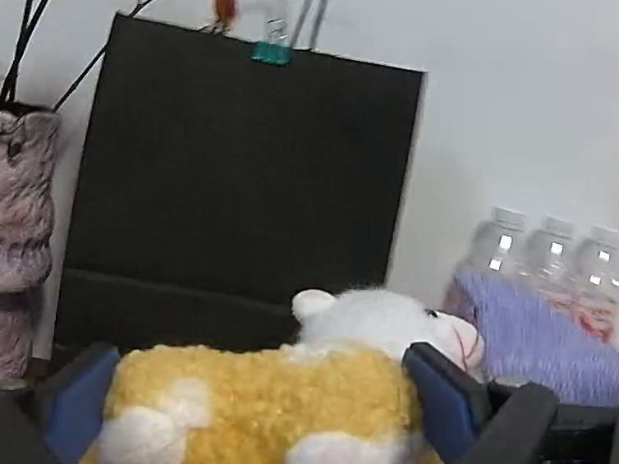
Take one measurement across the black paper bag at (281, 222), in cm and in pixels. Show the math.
Real size ≈ 25.2 cm
Edge pixels: (76, 184), (393, 244)
Size in the image = sqrt((393 - 76)^2 + (244 - 184)^2) = 323 px
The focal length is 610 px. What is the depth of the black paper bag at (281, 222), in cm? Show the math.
Distance = focal length * real size / size in the image = 610 * 25.2 / 323 = 47.6 cm
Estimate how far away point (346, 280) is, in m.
0.483
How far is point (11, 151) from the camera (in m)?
0.447
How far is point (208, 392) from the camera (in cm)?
13.2
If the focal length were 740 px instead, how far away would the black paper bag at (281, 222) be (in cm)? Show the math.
Distance = focal length * real size / size in the image = 740 * 25.2 / 323 = 57.7 cm
